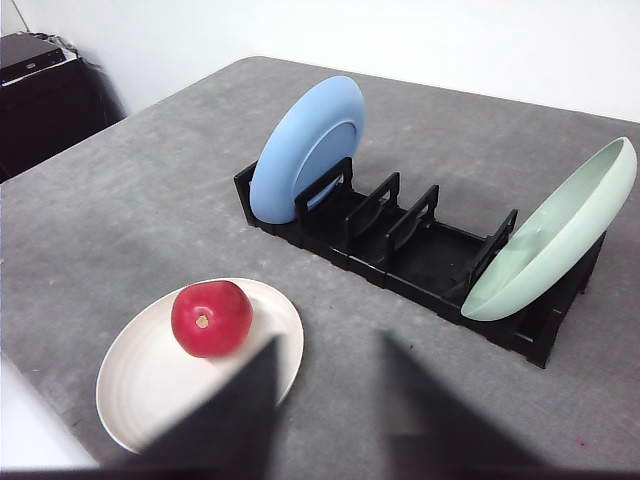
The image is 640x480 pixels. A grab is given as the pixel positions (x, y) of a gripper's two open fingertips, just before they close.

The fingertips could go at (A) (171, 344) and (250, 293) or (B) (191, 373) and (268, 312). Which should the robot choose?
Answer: A

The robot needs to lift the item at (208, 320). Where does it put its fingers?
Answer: [[168, 340], [254, 297]]

